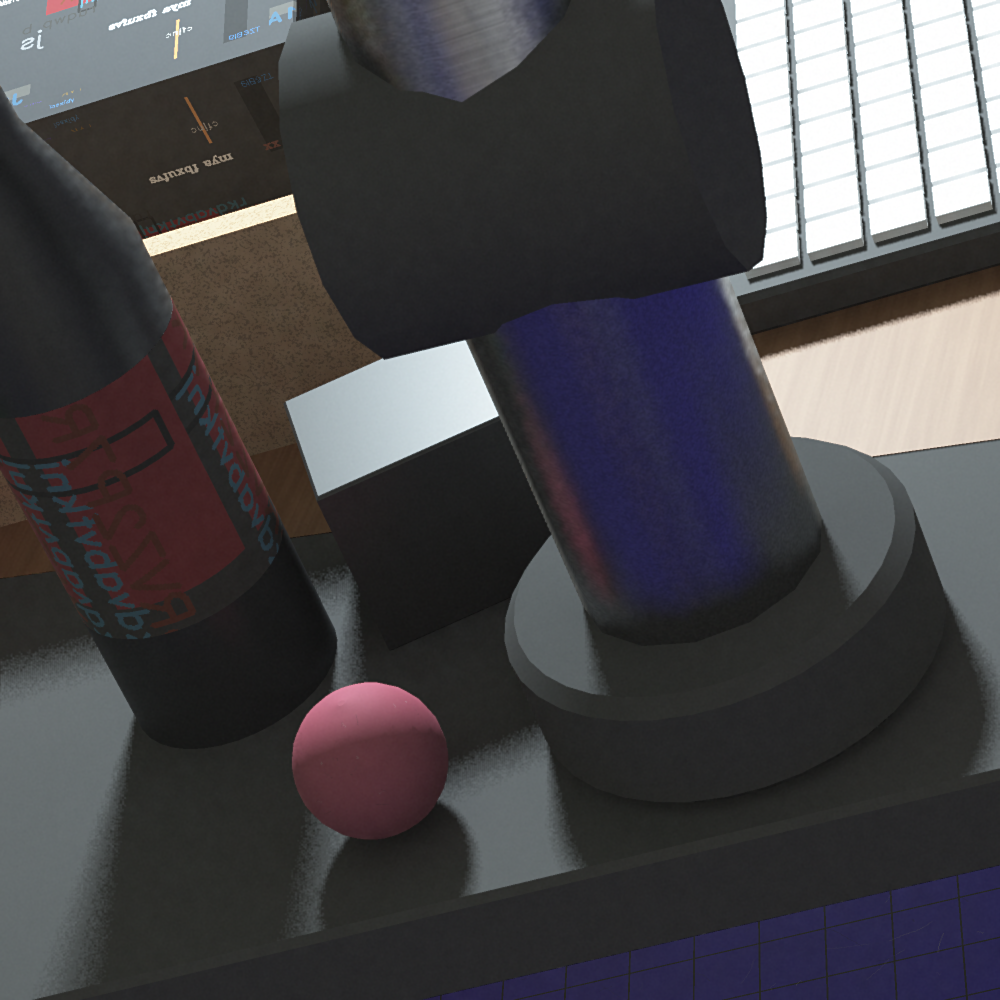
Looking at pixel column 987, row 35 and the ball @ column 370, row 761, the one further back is pixel column 987, row 35.
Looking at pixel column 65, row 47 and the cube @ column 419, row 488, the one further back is pixel column 65, row 47.
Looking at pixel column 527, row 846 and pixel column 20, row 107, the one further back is pixel column 20, row 107.
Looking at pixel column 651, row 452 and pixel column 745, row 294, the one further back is pixel column 745, row 294.
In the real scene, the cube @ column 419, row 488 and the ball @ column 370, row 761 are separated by 9.4 cm, point to point.
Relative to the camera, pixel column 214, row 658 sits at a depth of 93.4 cm.
